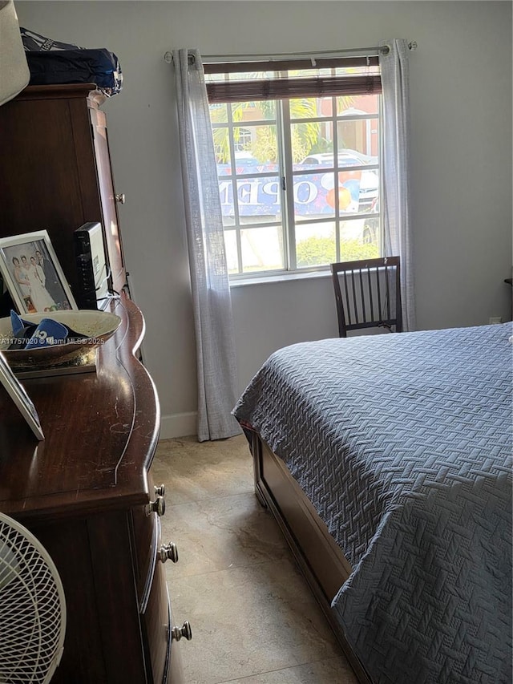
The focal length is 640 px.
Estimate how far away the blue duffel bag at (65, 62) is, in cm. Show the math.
Edges: (25, 55), (122, 80)
Actual span ≈ 33.7 cm
Span in pixels = √((122 − 25)² + (80 − 55)²) = 100 px
Distance from the camera = focal length × actual span ÷ span in pixels = 640 × 33.7 ÷ 100 = 215.7 cm
